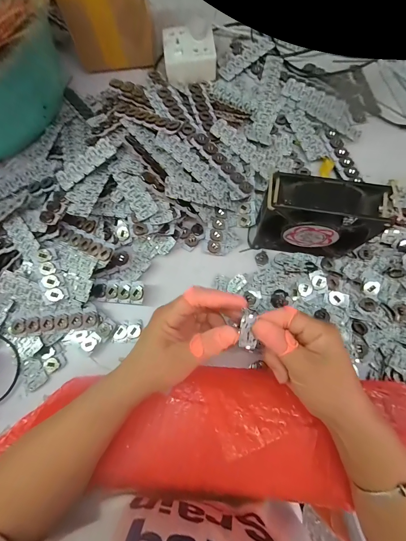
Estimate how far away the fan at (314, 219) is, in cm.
29.3
